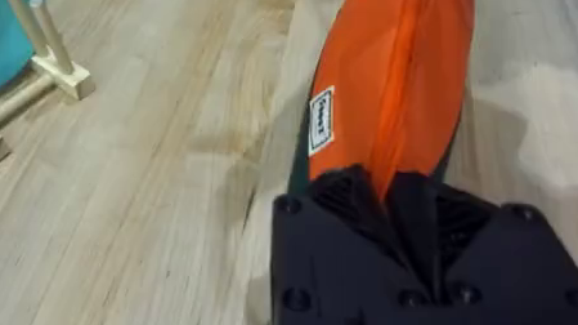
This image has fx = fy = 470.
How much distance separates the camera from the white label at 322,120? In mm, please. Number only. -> 235
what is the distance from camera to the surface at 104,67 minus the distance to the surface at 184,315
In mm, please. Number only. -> 87
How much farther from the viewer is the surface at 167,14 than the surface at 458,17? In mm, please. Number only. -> 120
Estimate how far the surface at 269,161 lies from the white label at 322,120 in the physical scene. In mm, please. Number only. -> 66
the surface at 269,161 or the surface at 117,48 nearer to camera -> surface at 269,161
